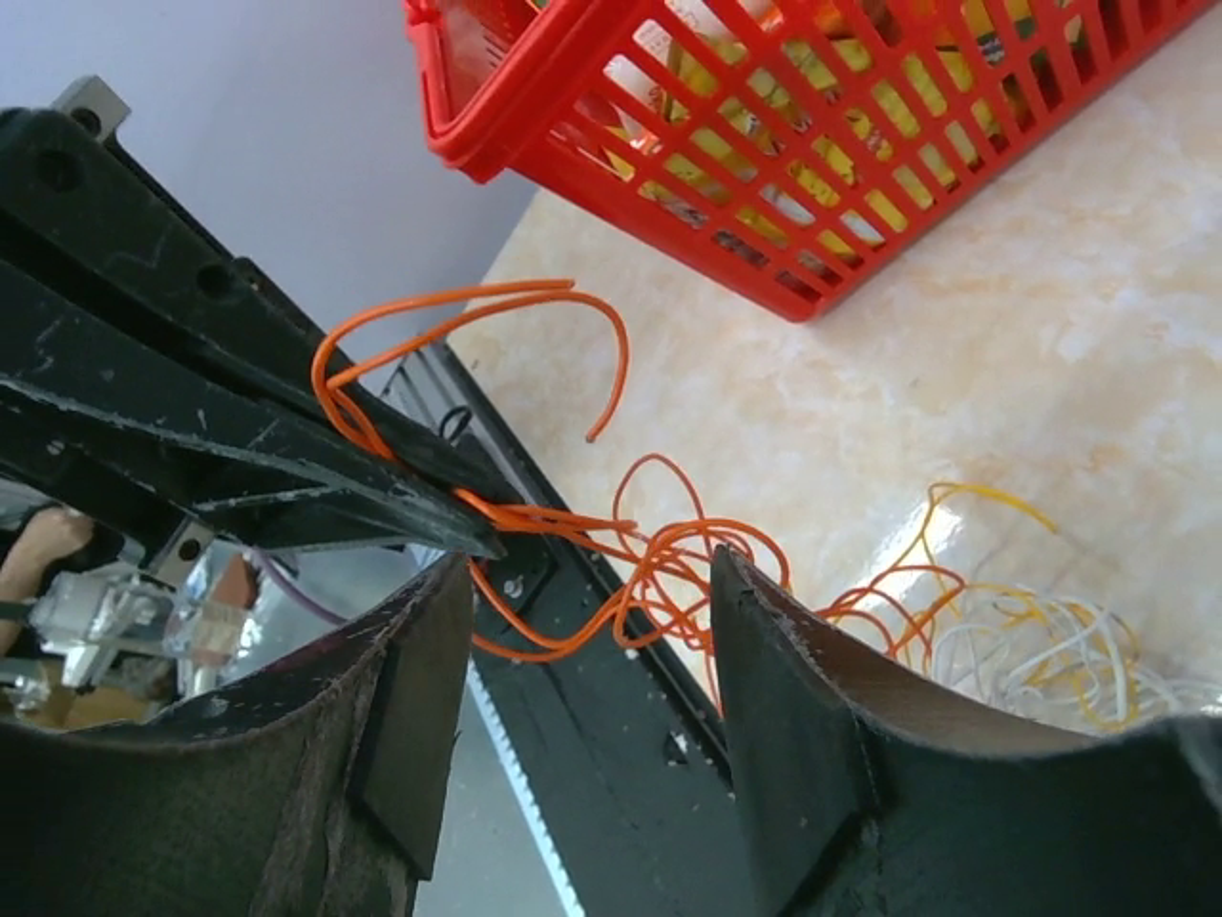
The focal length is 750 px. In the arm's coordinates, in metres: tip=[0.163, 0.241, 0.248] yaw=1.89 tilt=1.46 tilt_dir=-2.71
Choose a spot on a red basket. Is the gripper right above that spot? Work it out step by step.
Red basket: at (778, 144)
Where the gripper would land: (1001, 735)
Gap right in the image ≈ 0.010 m, ignoring height (the point only appears left of the landing spot because of the viewpoint)
Gap up in the image ≈ 0.230 m
Image right, in the arm's axes = (cos(yaw), sin(yaw)) = (cos(1.89), sin(1.89)) = (-0.314, 0.949)
Image up, in the arm's axes = (-sin(yaw), cos(yaw)) = (-0.949, -0.314)
Move = gap right × image right + gap up × image up = 0.010 × (-0.314, 0.949) + 0.230 × (-0.949, -0.314) = (-0.221, -0.063) m
Target = tip + move = (0.163, 0.241) + (-0.221, -0.063) = (-0.058, 0.178) m
Distance to move = √((-0.221)² + (-0.063)²) = 0.230 m
Lined up (within 0.02 m)? 0.230 ≥ 0.02, so no
